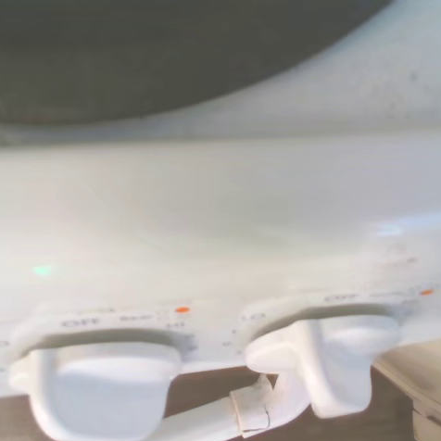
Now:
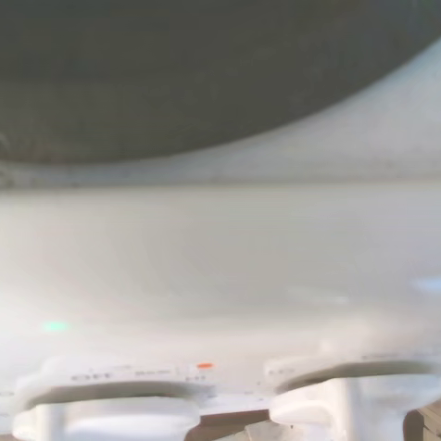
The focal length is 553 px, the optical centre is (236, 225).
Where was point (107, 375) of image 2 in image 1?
[94, 321]
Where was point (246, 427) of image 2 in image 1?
[231, 392]
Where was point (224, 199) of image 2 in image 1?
[194, 153]
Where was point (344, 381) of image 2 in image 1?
[307, 322]
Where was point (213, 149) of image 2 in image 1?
[184, 111]
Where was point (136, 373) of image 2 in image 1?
[122, 319]
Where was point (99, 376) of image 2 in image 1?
[87, 322]
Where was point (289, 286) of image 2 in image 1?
[254, 229]
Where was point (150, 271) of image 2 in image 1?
[131, 217]
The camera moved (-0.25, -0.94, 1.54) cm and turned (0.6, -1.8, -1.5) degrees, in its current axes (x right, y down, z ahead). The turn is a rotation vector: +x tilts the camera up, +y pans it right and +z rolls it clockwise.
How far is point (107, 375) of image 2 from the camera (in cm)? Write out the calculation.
Match in image 1: (94, 321)
Lens distortion: small
Without the rotation = (94, 321) rotated by (-0.6, 1.8, 1.5) degrees = (110, 323)
Shift in y = 323 - 375 = -52 px
Pixels from centre = 323 - 225 = 98 px
Depth = (focal length × move down - pixels from centre × move ahead) / shift = (553 × (-0.94) - 98 × 1.54) / (-52) = (-519.82 - 150.92) / (-52) = -670.74 / (-52) = 12.9 cm
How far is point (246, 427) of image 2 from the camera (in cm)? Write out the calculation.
Match in image 1: (231, 392)
Lens distortion: small
Without the rotation = (231, 392) rotated by (-0.6, 1.8, 1.5) degrees = (244, 398)
Shift in y = 398 - 427 = -29 px
Pixels from centre = 398 - 225 = 173 px
Depth = (focal length × move down - pixels from centre × move ahead) / shift = (553 × (-0.94) - 173 × 1.54) / (-29) = (-519.82 - 266.42) / (-29) = -786.24 / (-29) = 27.1 cm
